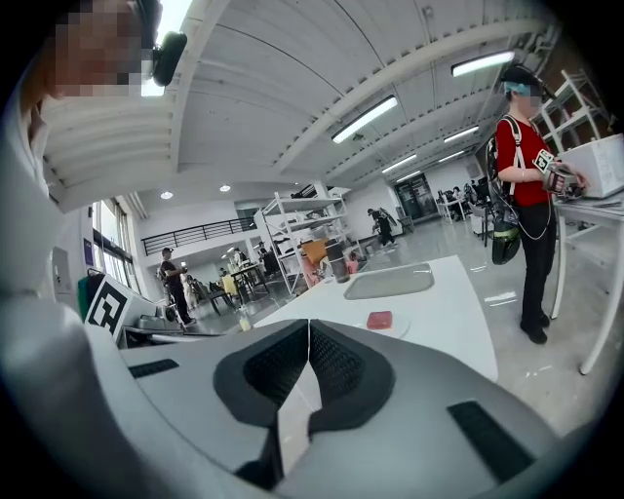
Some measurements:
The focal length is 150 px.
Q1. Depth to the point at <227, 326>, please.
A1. roughly 201.1 centimeters

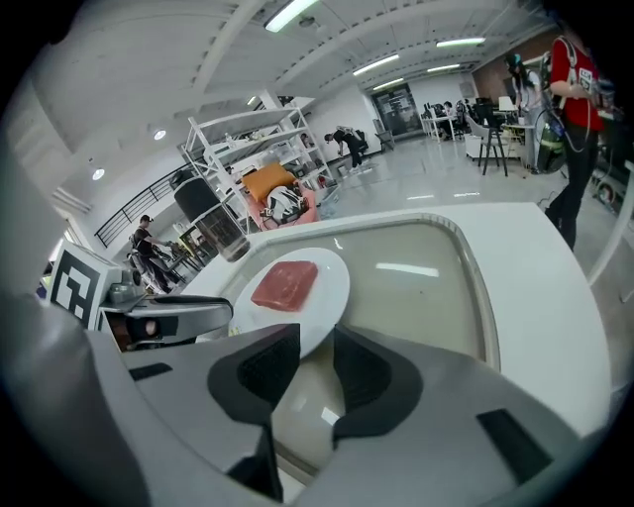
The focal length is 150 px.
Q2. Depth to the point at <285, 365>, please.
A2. roughly 8.0 centimeters

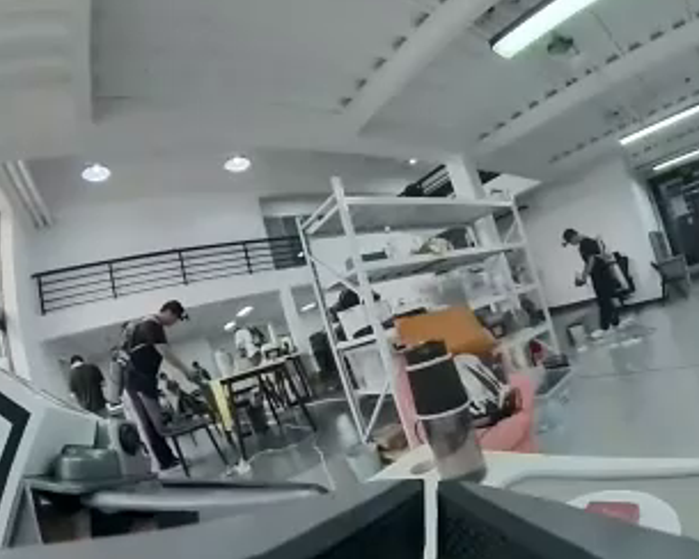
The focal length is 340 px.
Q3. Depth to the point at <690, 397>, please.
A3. roughly 146.6 centimeters

